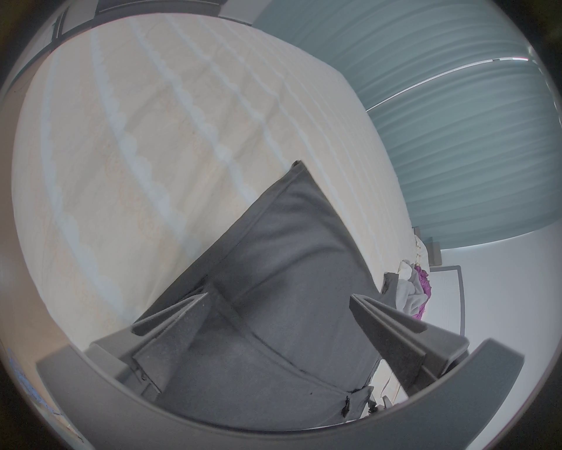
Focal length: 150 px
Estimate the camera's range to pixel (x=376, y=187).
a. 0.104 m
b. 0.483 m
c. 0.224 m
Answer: b
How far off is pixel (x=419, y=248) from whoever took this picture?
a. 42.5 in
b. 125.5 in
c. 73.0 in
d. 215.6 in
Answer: a
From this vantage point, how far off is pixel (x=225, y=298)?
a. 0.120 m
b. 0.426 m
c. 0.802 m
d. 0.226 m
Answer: a
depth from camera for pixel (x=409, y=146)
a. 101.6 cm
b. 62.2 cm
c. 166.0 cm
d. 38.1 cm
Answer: a
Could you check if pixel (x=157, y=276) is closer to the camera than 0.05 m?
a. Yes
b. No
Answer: b
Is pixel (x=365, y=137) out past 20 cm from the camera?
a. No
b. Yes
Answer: b
